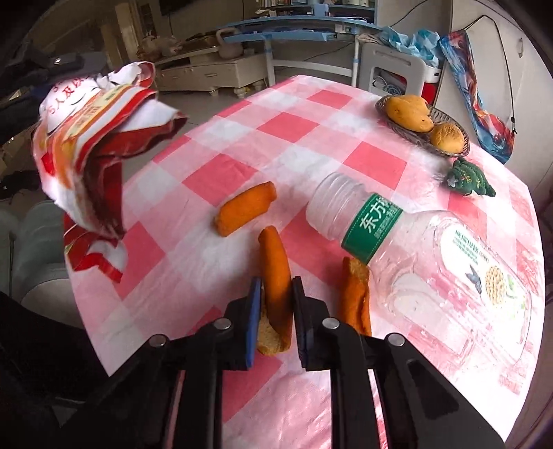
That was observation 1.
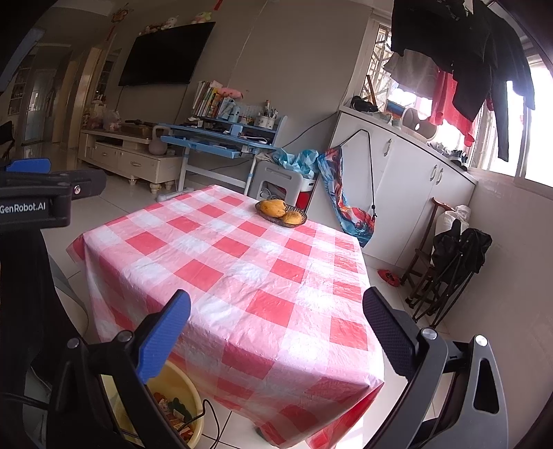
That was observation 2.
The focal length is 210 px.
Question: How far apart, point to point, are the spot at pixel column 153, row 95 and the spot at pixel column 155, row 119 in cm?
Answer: 30

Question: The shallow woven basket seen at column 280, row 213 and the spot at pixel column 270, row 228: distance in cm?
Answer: 7

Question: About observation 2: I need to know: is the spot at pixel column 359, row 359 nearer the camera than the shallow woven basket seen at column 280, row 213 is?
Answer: yes

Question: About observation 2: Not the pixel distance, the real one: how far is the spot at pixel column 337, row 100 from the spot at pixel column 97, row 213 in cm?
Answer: 189

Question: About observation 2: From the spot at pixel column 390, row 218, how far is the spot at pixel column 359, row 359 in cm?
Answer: 136

